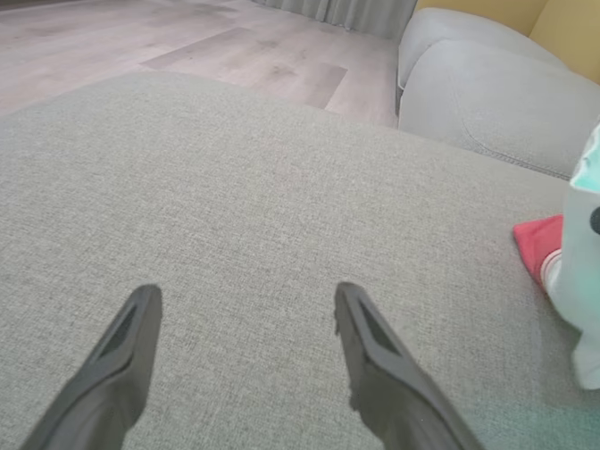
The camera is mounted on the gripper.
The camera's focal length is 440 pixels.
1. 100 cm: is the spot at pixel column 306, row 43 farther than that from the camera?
yes
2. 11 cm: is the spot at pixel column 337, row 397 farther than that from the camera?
yes
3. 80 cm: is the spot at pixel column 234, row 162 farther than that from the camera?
no
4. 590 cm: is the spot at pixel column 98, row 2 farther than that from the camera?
no
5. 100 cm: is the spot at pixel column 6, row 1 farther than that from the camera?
yes
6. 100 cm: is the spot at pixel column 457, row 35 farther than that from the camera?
yes
